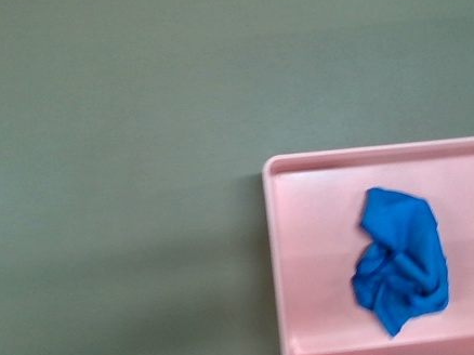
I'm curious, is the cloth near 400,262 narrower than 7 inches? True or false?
true
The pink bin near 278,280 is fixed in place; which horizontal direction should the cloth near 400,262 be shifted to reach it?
left
